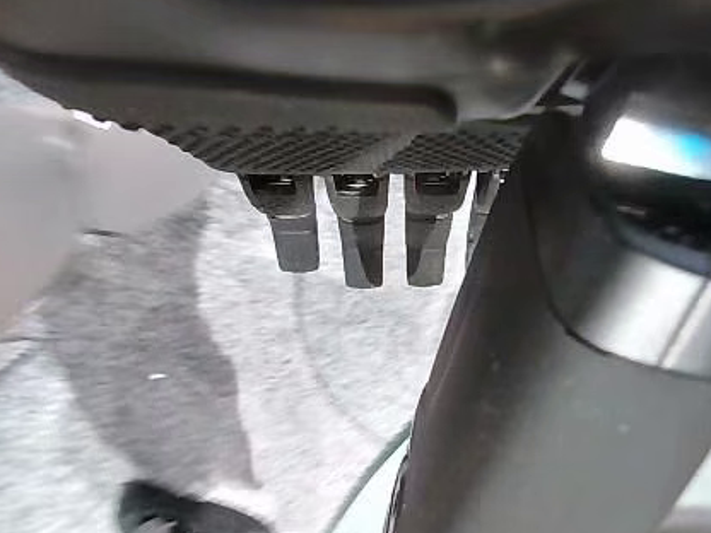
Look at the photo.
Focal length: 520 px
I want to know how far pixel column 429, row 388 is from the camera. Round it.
7 cm

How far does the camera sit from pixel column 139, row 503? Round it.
60 cm

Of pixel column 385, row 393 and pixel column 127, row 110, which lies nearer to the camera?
Pixel column 127, row 110

